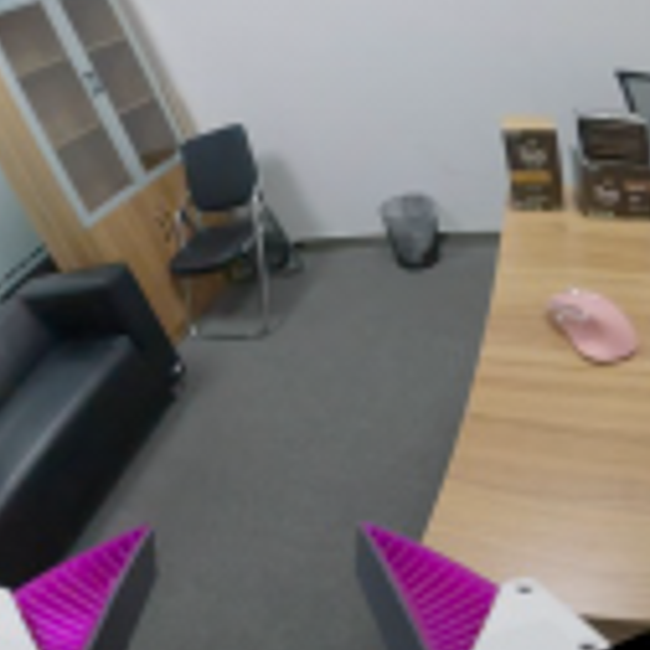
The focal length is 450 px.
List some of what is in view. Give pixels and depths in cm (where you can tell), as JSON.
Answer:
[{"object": "grey floor", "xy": [275, 425], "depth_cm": 146.4}, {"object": "wooden table", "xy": [621, 451], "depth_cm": 32.5}, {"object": "small grey bin", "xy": [415, 229], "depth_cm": 188.8}, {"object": "dark sofa", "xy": [2, 435], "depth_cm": 122.3}, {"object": "black chair", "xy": [229, 208]}, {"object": "wooden cabinet", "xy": [79, 105], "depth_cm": 157.4}]

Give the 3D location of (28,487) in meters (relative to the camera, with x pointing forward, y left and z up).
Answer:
(1.069, 0.868, -0.483)

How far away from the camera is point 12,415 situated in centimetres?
131.3

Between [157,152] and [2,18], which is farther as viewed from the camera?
[157,152]

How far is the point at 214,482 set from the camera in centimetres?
132.3

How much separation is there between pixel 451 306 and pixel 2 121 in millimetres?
1990

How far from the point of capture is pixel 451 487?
356 mm

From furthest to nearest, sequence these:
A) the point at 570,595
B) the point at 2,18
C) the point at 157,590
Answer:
1. the point at 2,18
2. the point at 157,590
3. the point at 570,595

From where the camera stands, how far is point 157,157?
1.991 metres

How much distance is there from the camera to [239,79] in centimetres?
194.0

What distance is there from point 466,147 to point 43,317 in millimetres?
1926

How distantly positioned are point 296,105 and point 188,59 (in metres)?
0.625

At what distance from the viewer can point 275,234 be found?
7.166ft

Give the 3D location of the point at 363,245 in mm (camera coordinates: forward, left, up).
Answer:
(2317, -209, 413)

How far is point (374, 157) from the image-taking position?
78.21 inches

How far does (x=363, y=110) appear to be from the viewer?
6.100 ft

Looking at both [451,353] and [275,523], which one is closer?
[275,523]

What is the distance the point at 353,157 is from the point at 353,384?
3.611 ft
